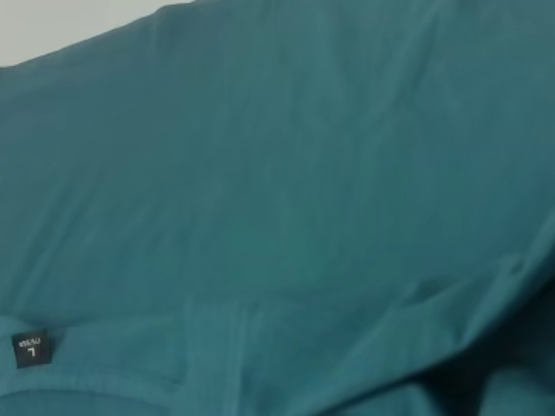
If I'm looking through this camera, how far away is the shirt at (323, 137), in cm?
~44.0 centimetres
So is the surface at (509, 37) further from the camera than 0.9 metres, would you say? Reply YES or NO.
NO
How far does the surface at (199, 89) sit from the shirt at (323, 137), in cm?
~11.8 centimetres
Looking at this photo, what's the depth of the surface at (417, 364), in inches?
~12.2 inches
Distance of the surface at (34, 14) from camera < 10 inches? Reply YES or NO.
NO
